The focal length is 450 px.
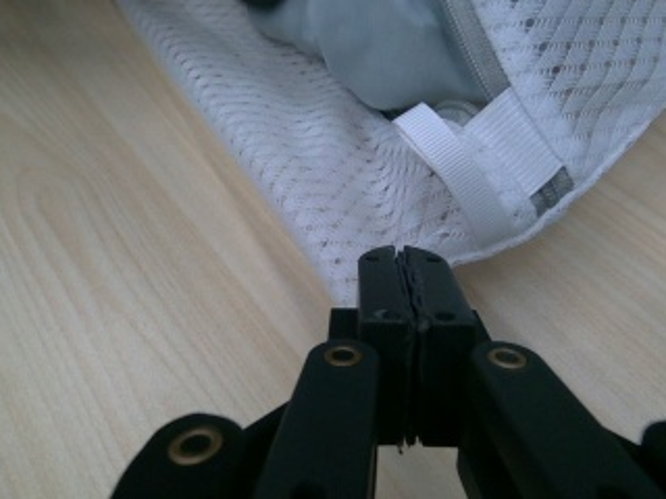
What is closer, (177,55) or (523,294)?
(523,294)

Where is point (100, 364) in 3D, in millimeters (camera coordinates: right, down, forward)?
(-73, 37, 146)

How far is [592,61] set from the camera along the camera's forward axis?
0.449 feet

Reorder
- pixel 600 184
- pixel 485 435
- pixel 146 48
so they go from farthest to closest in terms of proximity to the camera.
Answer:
pixel 146 48 > pixel 600 184 > pixel 485 435

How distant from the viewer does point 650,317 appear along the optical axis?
134mm

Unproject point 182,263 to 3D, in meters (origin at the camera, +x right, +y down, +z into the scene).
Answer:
(-0.051, 0.005, 0.157)

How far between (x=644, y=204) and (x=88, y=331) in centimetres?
19.1

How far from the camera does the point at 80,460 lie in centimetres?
13.5

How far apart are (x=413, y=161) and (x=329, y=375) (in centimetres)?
9.4

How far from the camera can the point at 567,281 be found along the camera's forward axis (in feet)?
0.46

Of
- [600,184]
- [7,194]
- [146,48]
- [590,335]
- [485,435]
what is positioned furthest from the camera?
[146,48]

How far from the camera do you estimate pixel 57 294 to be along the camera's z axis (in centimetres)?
15.7

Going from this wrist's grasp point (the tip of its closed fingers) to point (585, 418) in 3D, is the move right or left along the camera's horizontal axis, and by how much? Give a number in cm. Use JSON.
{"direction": "right", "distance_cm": 1.7}

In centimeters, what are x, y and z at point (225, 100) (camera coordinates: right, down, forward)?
(-3.9, -5.4, 16.6)

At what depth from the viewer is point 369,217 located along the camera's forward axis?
139 millimetres

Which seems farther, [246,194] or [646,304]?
[246,194]

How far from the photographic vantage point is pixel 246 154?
0.15 m

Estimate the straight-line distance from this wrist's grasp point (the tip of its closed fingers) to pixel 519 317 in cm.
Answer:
5.3

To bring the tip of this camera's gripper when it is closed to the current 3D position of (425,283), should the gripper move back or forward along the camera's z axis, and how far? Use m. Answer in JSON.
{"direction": "back", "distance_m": 0.027}

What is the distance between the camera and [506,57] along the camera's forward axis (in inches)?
5.48

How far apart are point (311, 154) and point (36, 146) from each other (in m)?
0.12

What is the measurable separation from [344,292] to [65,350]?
0.316 ft

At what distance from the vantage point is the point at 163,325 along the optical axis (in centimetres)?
14.9

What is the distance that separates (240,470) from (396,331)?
32 mm

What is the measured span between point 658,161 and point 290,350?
0.478 ft

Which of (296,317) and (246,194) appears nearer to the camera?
(296,317)

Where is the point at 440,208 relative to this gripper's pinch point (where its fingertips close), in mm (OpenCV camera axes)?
(17, -18, 19)
